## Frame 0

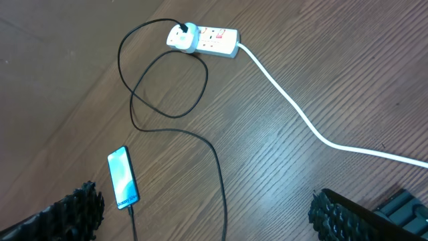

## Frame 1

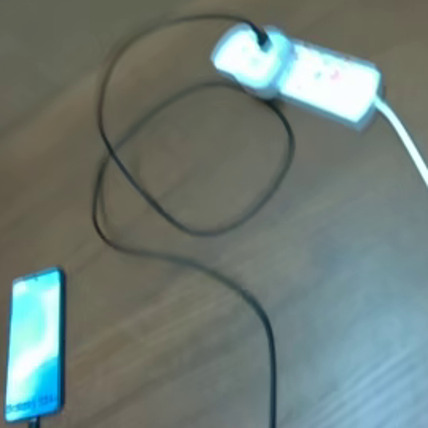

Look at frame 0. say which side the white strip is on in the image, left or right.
Right.
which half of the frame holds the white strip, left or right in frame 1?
Right.
